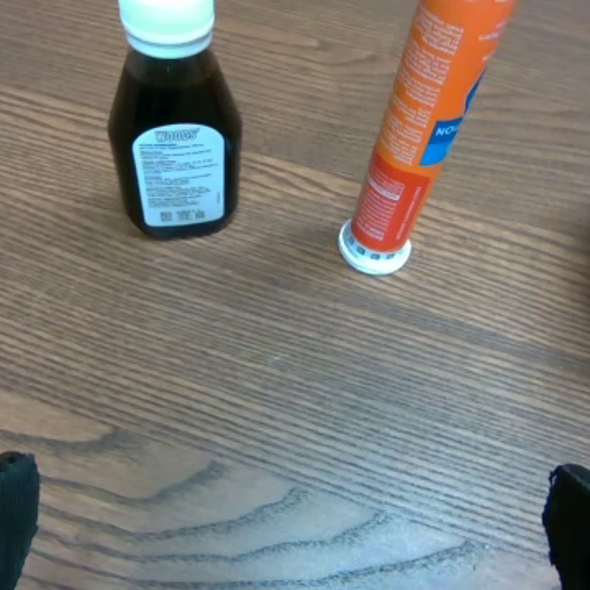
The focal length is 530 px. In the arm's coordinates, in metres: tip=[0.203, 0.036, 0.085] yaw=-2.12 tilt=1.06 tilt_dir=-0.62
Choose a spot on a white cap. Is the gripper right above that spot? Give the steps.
White cap: at (169, 25)
Spot straight below the gripper: (251, 564)
Offset right in the image ≈ -0.039 m
Offset up in the image ≈ 0.138 m
Image right, in the arm's axes = (cos(yaw), sin(yaw)) = (cos(-2.12), sin(-2.12)) = (-0.522, -0.853)
Image up, in the arm's axes = (-sin(yaw), cos(yaw)) = (0.853, -0.522)
Move = offset right × image right + offset up × image up = -0.039 × (-0.522, -0.853) + 0.138 × (0.853, -0.522) = (0.138, -0.039) m
New position = tip + move = (0.203, 0.036) + (0.138, -0.039) = (0.341, -0.003) m
Length of the move = √(0.138² + (-0.039)²) = 0.143 m
Lined up (within 0.02 m)? 0.143 ≥ 0.02, so no
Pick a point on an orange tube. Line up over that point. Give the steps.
Orange tube: at (458, 25)
Spot straight below the gripper: (251, 564)
Offset right in the image ≈ 0.046 m
Offset up in the image ≈ 0.126 m
Image right, in the arm's axes = (cos(yaw), sin(yaw)) = (cos(-2.12), sin(-2.12)) = (-0.522, -0.853)
Image up, in the arm's axes = (-sin(yaw), cos(yaw)) = (0.853, -0.522)
Move = offset right × image right + offset up × image up = 0.046 × (-0.522, -0.853) + 0.126 × (0.853, -0.522) = (0.083, -0.105) m
New position = tip + move = (0.203, 0.036) + (0.083, -0.105) = (0.286, -0.069) m
Length of the move = √(0.083² + (-0.105)²) = 0.134 m
Lined up already (within 0.02 m)? 0.134 ≥ 0.02, so no
